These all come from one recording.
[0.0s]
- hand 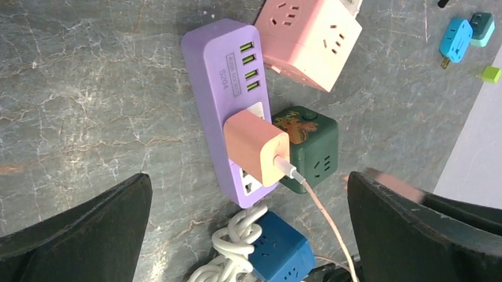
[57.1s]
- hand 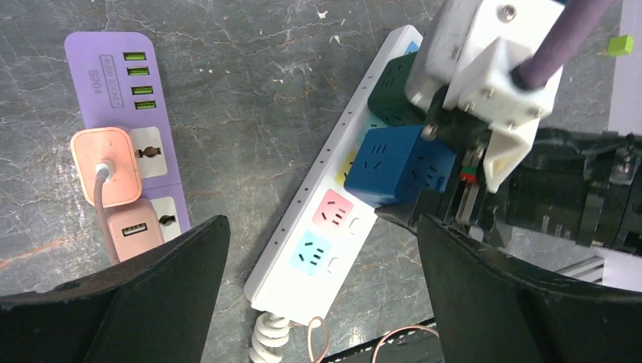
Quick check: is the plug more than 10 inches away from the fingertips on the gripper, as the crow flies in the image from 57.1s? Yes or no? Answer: no
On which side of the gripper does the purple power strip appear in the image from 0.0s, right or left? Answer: left
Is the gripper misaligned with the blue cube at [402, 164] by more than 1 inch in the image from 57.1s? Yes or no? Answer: yes
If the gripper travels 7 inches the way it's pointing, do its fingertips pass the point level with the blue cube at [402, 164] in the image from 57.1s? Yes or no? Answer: yes
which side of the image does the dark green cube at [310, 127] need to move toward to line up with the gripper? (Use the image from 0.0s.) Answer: left
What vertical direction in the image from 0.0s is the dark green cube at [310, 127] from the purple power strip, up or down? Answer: down
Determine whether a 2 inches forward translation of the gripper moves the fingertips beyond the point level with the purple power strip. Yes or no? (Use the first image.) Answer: no
